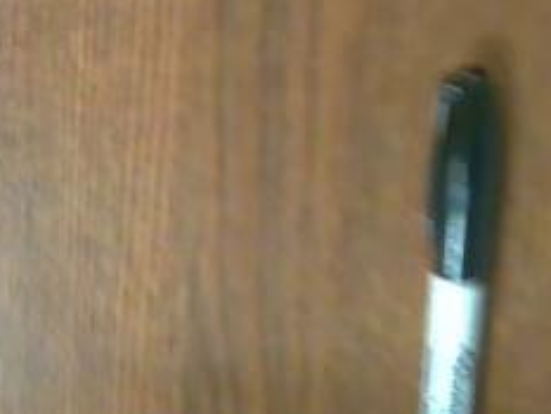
Query: Depth of point <485, 285> from the viewer? Answer in a sentence.
Result: The camera is 192 mm from point <485, 285>.
Query: Depth of point <256, 180> from the viewer? Answer in a sentence.
Result: The camera is 187 mm from point <256, 180>.
Query: Depth of point <249, 195> from the viewer? Answer in a sentence.
Result: The camera is 188 mm from point <249, 195>.
Query: Depth of point <232, 145> from the viewer? Answer in a sentence.
Result: The camera is 184 mm from point <232, 145>.
Query: Depth of point <462, 1> from the viewer? Answer in a sentence.
Result: The camera is 176 mm from point <462, 1>.
Query: Depth of point <39, 306> from the viewer? Answer in a sentence.
Result: The camera is 195 mm from point <39, 306>.
Query: Find the depth of point <533, 1>. Tell me briefly.
Result: Approximately 177 mm.
Query: In three-dimensional space, how far apart are point <249, 195> and point <462, 1>? Tell me briefly.
Result: Somewhere around 69 mm.
